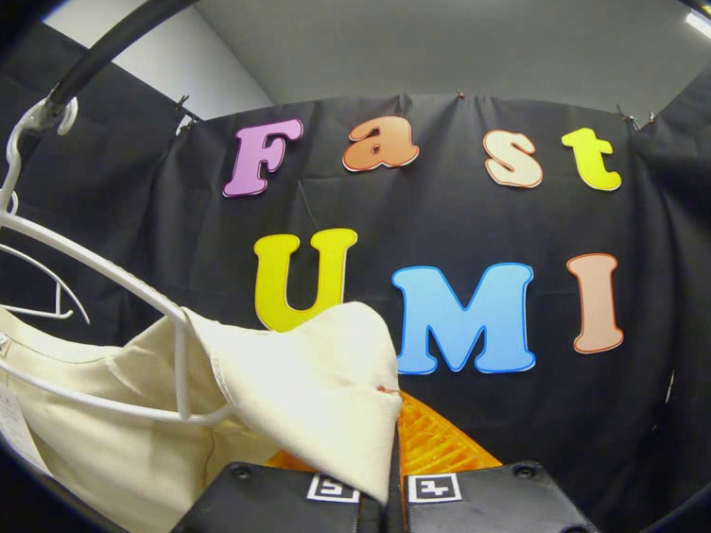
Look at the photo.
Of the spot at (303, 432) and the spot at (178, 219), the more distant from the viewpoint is the spot at (178, 219).
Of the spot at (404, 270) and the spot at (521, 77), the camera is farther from the spot at (521, 77).
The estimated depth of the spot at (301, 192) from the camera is 81.6 centimeters.
